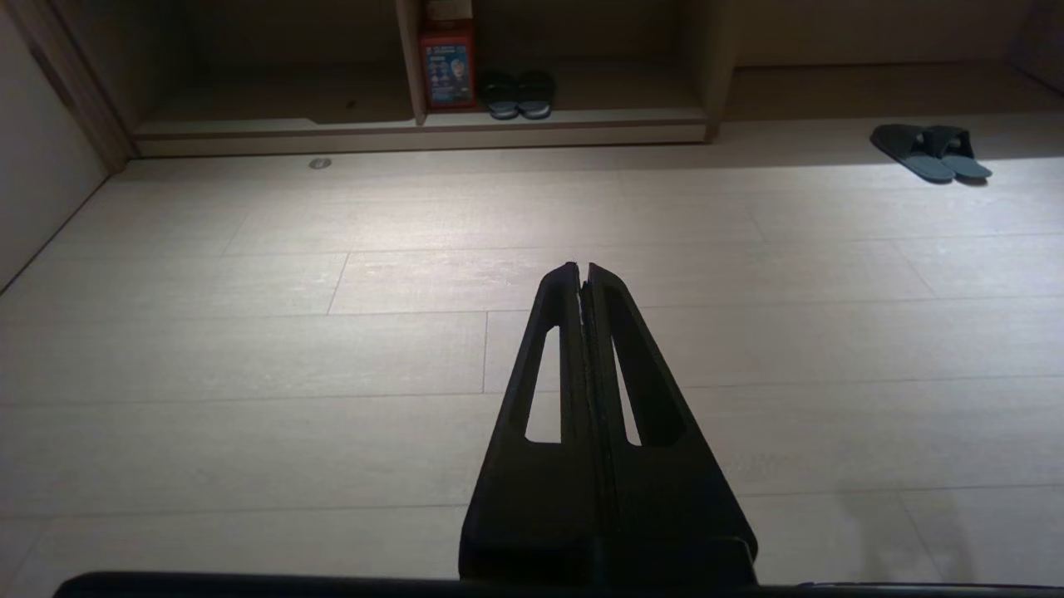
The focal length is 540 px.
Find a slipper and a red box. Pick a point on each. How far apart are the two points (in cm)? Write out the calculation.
Slipper: at (903, 142), depth ≈ 145.9 cm
Red box: at (449, 63), depth ≈ 146.3 cm
Difference across the image ≈ 125.3 cm
Depth difference = 146.3 − 145.9 = 0.4 cm
Straight-line distance = √(difference across the image² + depth difference²) = √(125.3² + 0.4²) = 125.3 cm
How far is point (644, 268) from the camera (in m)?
1.150
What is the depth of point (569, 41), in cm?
179.7
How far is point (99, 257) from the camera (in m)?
1.207
